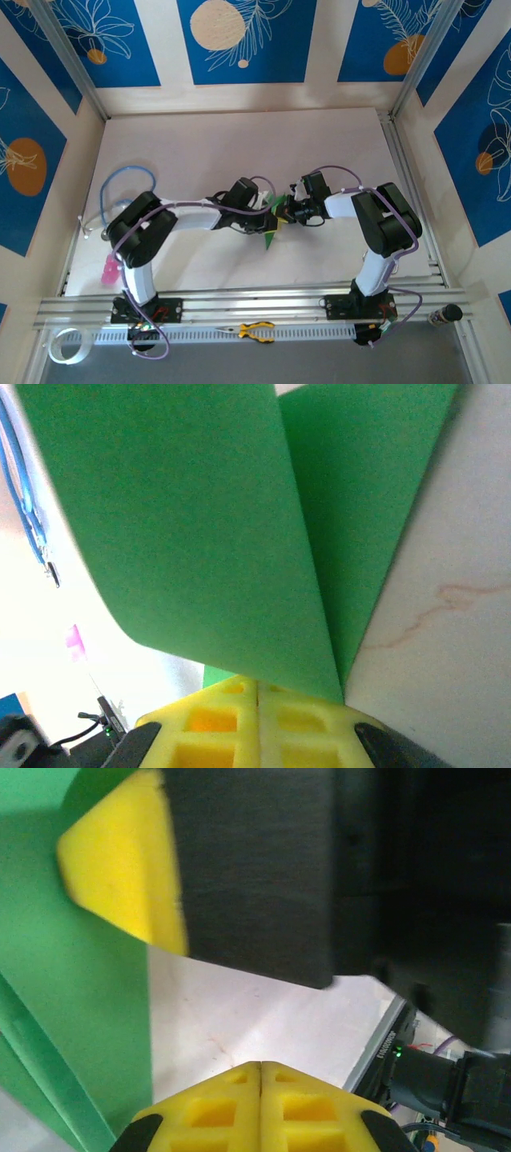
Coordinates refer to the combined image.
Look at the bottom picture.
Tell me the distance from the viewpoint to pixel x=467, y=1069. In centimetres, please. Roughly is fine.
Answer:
Approx. 30cm
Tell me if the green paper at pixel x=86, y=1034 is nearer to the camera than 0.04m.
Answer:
No
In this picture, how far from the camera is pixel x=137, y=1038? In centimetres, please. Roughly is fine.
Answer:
Approx. 11cm
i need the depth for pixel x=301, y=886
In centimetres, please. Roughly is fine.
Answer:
Approx. 6cm
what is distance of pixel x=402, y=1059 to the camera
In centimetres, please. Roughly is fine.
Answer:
Approx. 34cm
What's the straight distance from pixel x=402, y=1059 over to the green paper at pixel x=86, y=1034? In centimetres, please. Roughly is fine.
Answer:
Approx. 33cm
